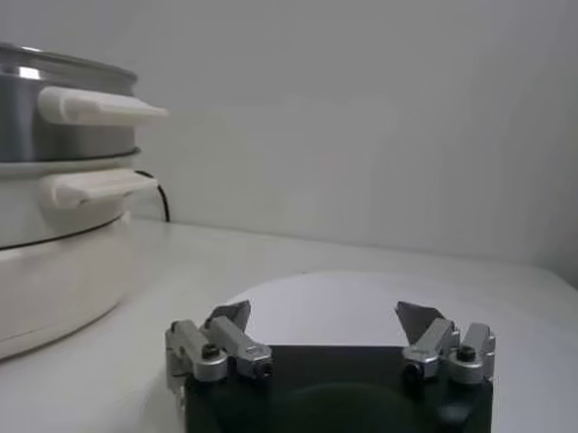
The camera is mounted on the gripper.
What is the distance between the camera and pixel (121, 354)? 31.4 cm
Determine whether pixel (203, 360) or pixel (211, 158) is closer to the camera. pixel (203, 360)
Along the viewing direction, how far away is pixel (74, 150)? 29.5 cm
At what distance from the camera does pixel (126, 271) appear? 38.6 cm
